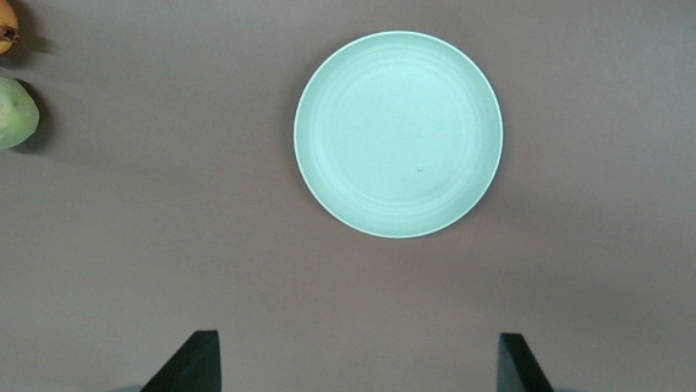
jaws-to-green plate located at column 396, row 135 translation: right by 2 cm, up by 6 cm, forward by 37 cm
